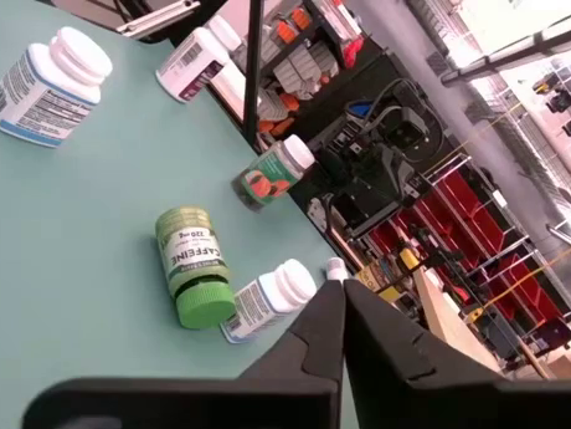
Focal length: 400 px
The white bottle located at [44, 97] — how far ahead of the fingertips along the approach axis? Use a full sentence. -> Counting only the direction the gripper points, the white bottle located at [44, 97] is ahead of the jaw tips by 19.6 cm.
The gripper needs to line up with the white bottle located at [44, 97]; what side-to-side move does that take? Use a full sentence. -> The left/right gap between the gripper fingers and the white bottle located at [44, 97] measures 18.9 cm to the left.
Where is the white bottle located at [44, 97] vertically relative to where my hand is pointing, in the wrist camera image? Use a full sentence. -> For the arm to point straight at the white bottle located at [44, 97], its up/down shift in the gripper's own frame is 4.2 cm up.
